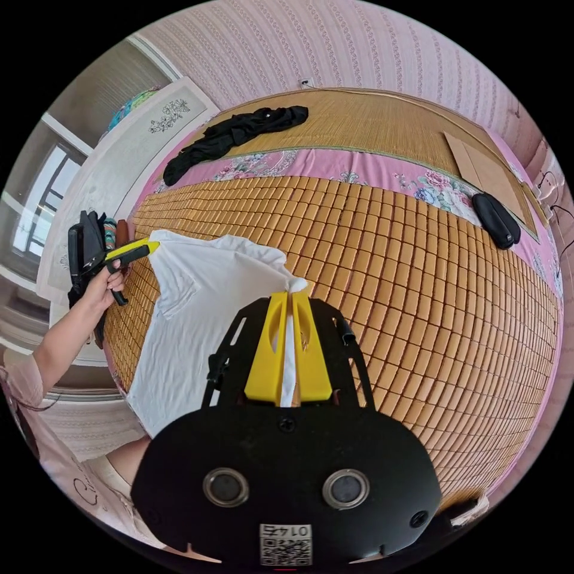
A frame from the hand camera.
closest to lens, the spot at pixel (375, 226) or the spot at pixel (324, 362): spot at pixel (324, 362)
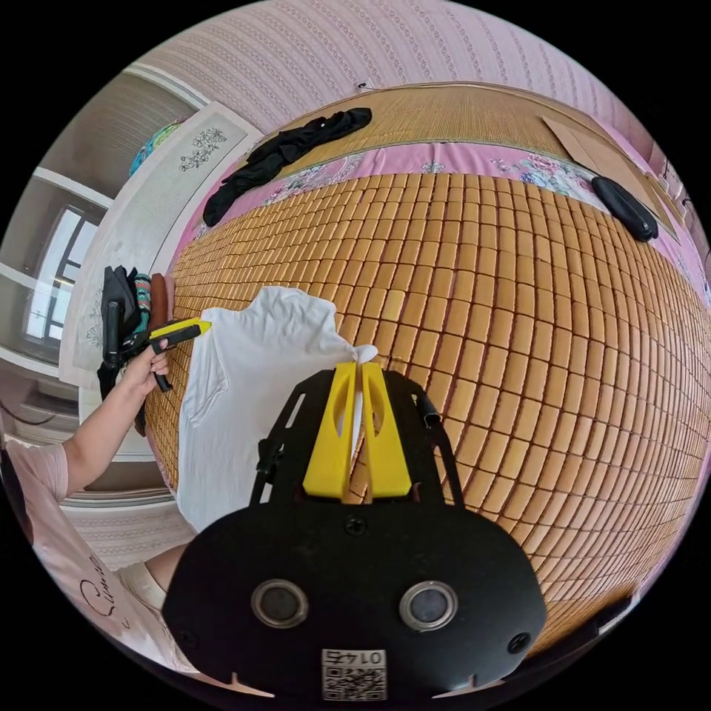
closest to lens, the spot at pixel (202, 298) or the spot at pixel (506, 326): spot at pixel (506, 326)
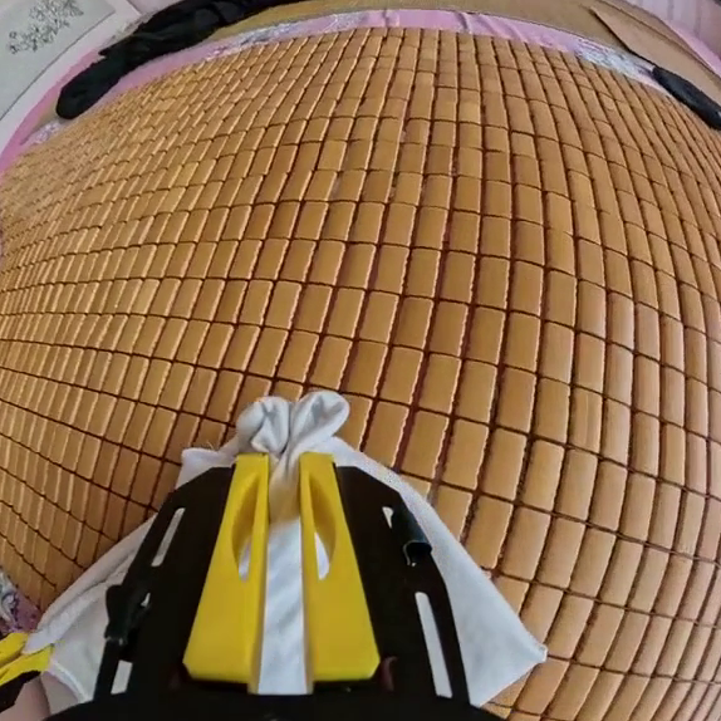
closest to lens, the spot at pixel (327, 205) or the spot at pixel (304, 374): spot at pixel (304, 374)
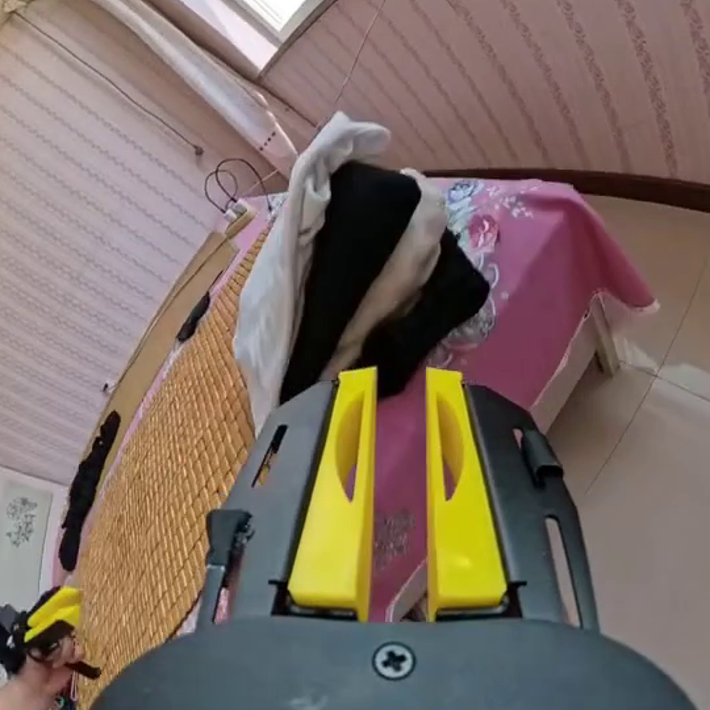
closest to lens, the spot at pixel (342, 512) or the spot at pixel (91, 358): spot at pixel (342, 512)
